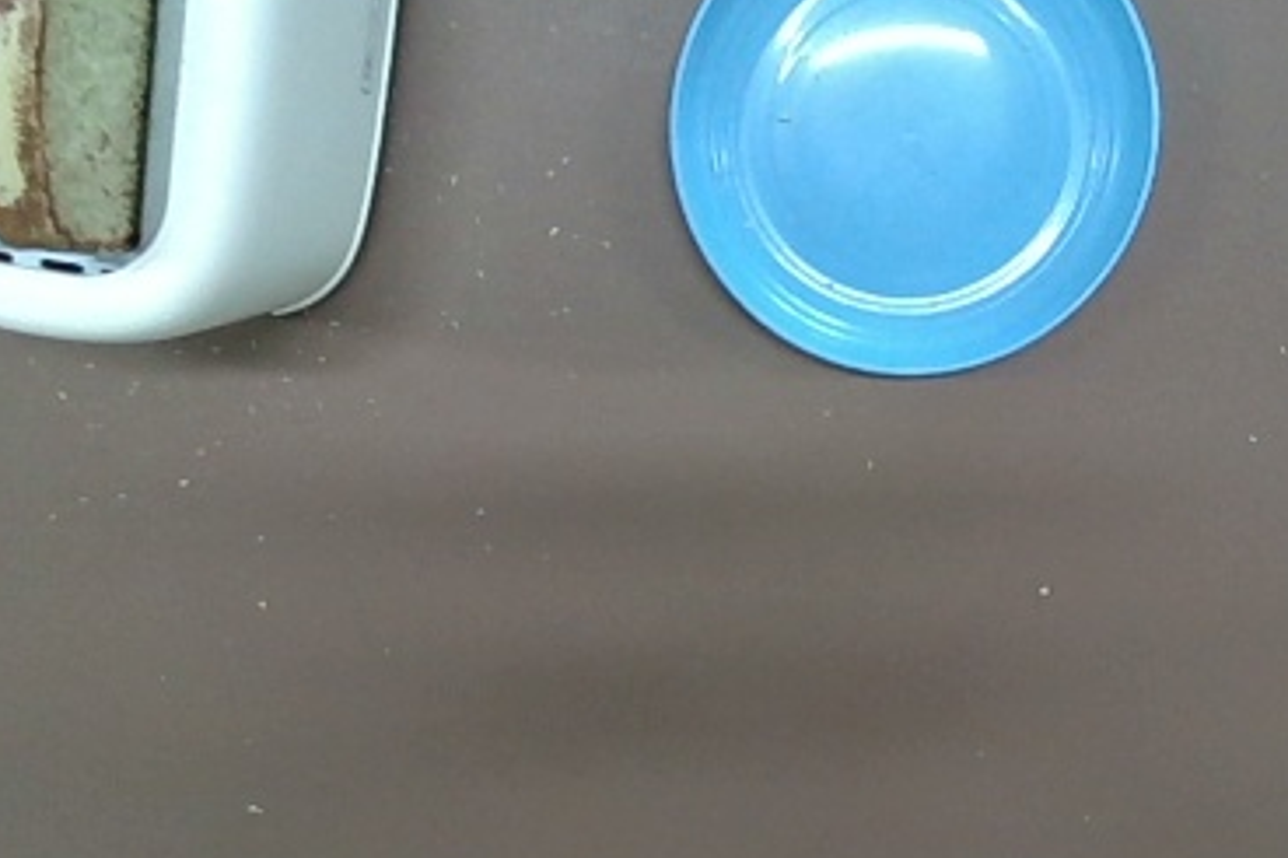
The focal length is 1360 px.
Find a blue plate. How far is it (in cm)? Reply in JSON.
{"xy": [911, 120], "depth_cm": 56.5}
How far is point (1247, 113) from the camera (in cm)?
57.4
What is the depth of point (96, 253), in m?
0.417
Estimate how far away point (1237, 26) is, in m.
0.566
